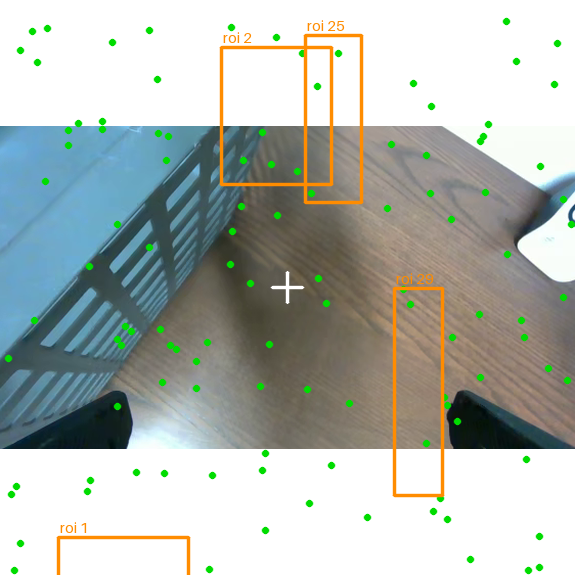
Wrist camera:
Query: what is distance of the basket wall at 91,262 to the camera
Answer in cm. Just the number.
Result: 11.7
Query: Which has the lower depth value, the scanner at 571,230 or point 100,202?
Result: point 100,202
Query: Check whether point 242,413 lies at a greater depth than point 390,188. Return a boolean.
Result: False
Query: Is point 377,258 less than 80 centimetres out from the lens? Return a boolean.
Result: True
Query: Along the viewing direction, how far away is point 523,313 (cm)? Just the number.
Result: 43.8
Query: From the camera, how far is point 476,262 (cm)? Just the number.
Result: 44.8
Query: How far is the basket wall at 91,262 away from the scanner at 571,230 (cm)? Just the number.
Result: 52.6
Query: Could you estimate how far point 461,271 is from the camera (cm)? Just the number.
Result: 43.8
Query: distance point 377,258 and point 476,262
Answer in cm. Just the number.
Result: 14.7
